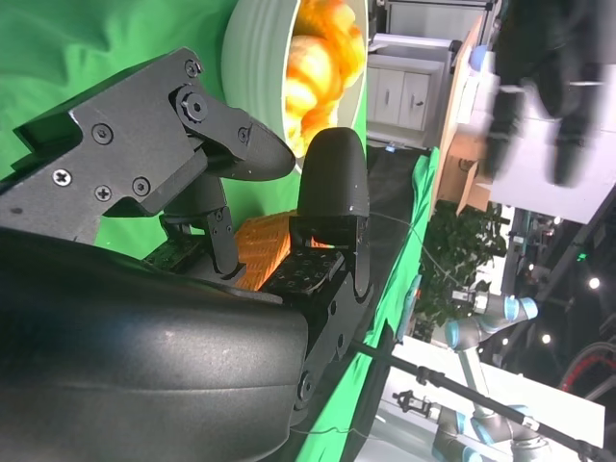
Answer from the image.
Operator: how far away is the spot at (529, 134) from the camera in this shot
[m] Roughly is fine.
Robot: 2.4 m.
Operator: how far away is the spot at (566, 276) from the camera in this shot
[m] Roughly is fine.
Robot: 5.1 m.
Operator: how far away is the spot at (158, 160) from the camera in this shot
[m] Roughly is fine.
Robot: 0.1 m.
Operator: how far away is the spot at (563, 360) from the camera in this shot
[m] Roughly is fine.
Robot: 4.9 m.
